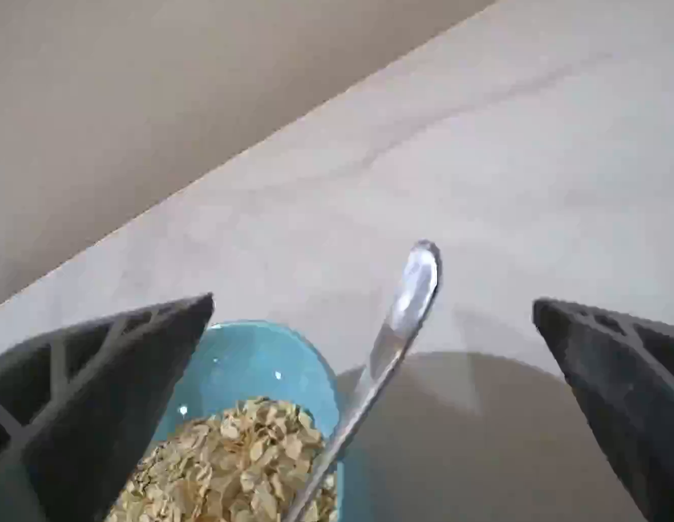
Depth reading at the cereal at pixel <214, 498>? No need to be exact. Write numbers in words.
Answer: Eighteen centimetres.
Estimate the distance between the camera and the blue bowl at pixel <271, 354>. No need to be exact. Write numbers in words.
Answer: Twenty centimetres.
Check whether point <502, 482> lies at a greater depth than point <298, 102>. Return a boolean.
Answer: False
